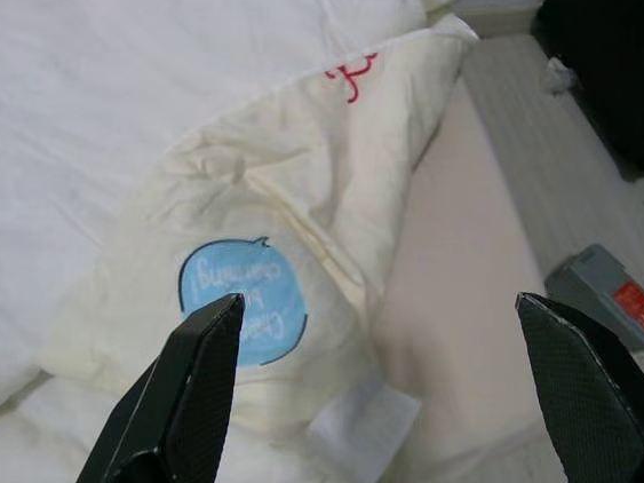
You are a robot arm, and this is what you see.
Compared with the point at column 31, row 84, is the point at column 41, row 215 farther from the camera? Nope.
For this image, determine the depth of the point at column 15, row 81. Depth: 42.9 cm.
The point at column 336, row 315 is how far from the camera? The camera is 33.9 cm from the point at column 336, row 315.
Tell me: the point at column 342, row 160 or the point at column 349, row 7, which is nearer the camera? The point at column 342, row 160, by the look of it.
